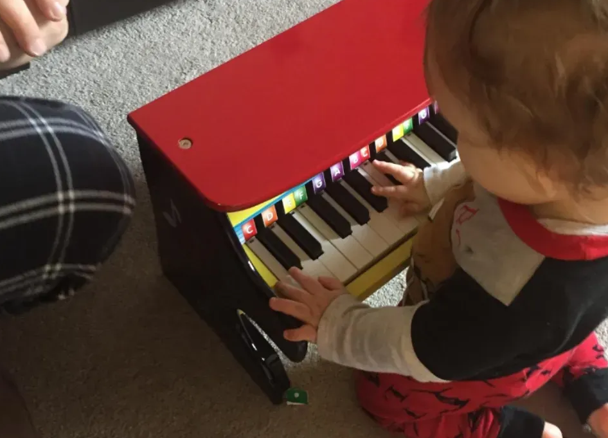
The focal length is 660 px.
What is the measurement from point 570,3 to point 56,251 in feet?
1.84

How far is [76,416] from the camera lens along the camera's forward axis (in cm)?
113

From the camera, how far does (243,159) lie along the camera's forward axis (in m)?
0.82

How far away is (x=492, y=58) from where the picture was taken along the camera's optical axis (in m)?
0.54

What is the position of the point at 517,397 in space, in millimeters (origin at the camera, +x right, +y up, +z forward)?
(313, -260, 959)

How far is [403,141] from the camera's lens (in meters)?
1.00

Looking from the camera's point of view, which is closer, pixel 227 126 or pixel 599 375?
pixel 227 126

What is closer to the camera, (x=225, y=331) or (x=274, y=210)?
(x=274, y=210)

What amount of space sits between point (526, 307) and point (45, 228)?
0.52 metres

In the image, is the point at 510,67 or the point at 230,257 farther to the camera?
the point at 230,257

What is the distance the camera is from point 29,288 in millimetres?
729

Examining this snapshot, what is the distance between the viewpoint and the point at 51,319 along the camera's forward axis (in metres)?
1.23

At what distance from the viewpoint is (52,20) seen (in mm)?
660

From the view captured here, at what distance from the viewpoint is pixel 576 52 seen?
1.64 ft

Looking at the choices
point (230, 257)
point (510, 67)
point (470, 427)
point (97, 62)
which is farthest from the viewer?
point (97, 62)

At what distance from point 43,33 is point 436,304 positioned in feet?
1.68

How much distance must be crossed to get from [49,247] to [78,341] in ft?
1.80

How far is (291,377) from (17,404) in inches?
23.4

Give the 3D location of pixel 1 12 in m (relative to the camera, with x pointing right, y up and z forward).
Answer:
(-0.29, 0.20, 0.63)

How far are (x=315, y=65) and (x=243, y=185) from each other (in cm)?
23

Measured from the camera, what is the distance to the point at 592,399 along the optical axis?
3.68 ft

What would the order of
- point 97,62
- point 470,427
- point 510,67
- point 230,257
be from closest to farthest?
point 510,67 < point 230,257 < point 470,427 < point 97,62

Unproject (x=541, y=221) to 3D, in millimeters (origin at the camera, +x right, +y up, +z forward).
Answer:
(247, -3, 684)
